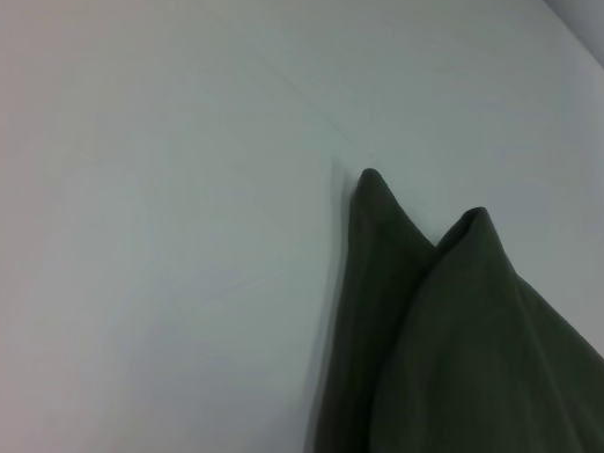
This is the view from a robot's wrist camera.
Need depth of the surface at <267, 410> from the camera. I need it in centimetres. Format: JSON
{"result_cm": 21.1}

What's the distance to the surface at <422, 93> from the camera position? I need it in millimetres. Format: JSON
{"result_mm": 433}

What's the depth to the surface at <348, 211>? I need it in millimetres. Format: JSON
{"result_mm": 303}

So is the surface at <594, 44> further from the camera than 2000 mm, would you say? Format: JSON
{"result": false}

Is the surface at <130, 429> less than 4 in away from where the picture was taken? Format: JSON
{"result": false}

